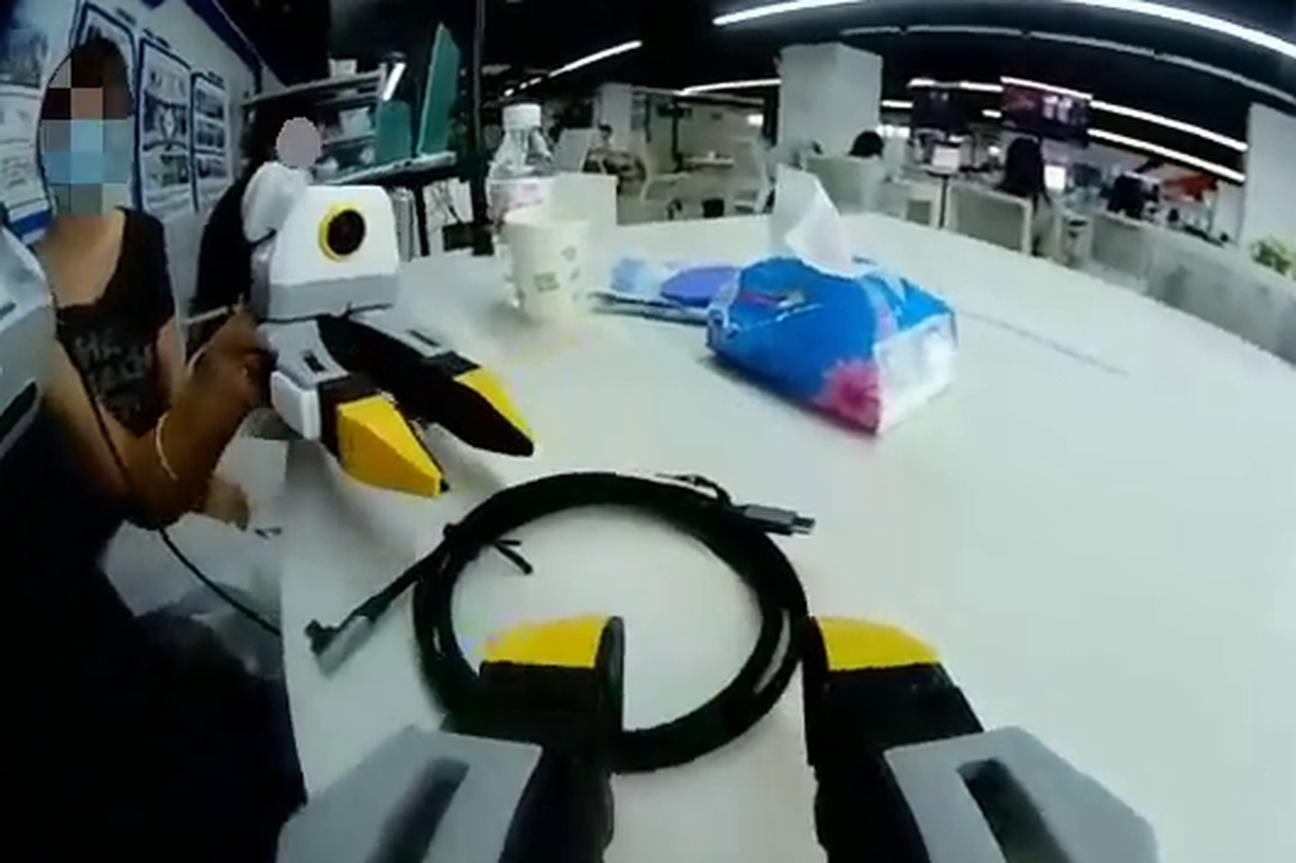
Question: I'd like to know the width of the blue tissue pack near (859,345). (Unit: cm)
Answer: 8.9

